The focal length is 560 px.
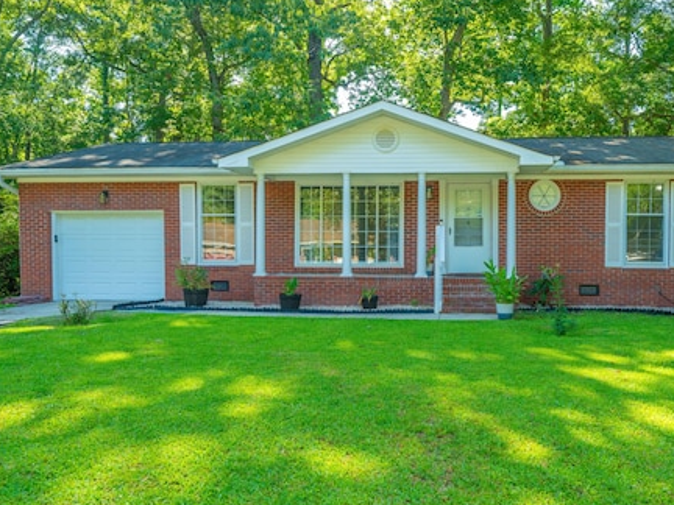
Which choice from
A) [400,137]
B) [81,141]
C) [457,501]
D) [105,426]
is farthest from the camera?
[81,141]

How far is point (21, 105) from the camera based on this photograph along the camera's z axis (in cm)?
2180

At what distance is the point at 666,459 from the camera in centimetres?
306

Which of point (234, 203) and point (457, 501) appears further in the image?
point (234, 203)

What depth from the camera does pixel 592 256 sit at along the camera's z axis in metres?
10.8

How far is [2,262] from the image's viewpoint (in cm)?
1449

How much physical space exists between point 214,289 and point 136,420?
822 cm

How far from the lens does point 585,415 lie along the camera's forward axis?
3.87 metres

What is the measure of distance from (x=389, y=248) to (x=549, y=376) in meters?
7.13

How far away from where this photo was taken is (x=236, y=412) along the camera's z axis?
4190 millimetres

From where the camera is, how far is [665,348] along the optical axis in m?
6.28

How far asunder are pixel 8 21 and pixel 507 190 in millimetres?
24528

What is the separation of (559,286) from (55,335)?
27.5 feet

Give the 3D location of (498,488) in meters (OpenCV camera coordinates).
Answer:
(0.85, 1.24, 2.79)

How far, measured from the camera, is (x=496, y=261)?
11.0 metres

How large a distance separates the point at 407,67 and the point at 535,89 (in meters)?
4.85

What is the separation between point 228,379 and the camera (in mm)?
5165

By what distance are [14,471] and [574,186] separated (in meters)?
10.5

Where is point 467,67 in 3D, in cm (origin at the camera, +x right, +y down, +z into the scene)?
(452, -635, 1905)

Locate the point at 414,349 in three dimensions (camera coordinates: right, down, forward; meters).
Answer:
(0.91, 1.14, 6.40)

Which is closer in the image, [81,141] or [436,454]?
[436,454]

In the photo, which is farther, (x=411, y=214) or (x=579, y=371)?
(x=411, y=214)

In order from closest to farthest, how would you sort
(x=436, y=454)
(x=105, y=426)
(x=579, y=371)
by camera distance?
(x=436, y=454) → (x=105, y=426) → (x=579, y=371)
